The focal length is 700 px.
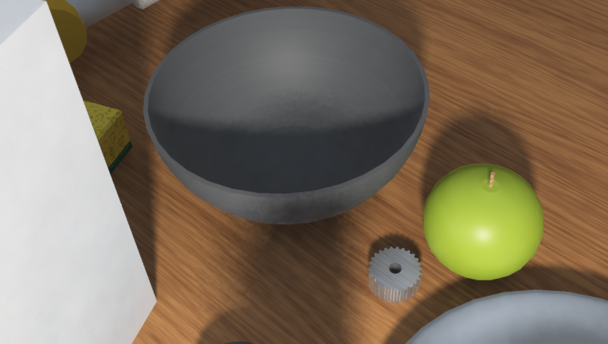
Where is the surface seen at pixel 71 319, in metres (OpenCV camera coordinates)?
(-0.116, 0.074, 0.350)

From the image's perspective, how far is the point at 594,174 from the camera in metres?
0.49

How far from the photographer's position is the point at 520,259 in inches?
15.93

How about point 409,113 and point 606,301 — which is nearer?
point 606,301

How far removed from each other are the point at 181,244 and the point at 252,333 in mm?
84

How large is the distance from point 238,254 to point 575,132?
0.27 m

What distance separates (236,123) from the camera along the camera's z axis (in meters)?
0.53

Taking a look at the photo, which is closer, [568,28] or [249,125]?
[249,125]

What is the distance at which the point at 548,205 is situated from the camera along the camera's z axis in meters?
0.48

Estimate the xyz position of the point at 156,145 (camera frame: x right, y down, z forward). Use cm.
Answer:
(-9.0, -1.6, 42.8)

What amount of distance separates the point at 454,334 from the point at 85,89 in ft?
1.18

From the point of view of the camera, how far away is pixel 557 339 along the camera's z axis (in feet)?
1.30

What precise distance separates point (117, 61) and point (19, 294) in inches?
13.12

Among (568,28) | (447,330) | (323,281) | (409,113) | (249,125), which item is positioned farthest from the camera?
(568,28)

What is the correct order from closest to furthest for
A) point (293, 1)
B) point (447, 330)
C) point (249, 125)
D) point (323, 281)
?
1. point (447, 330)
2. point (323, 281)
3. point (249, 125)
4. point (293, 1)

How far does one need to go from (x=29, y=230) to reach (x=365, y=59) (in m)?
0.29

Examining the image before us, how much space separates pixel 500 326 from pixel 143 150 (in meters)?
0.29

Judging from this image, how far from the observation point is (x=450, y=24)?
24.33 inches

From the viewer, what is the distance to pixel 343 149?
0.52 m

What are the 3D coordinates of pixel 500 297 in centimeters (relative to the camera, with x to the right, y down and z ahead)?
(11.3, 7.2, 40.4)

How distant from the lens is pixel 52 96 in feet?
0.97

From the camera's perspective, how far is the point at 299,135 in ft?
1.73
